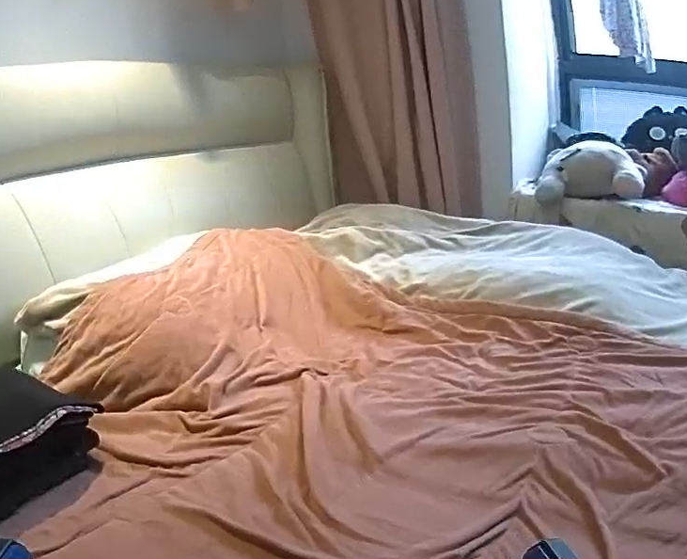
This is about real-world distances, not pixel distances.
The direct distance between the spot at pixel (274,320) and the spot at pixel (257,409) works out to 321 millimetres.
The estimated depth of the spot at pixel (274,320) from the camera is 1111 millimetres.
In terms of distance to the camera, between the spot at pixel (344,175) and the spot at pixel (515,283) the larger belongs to the spot at pixel (344,175).
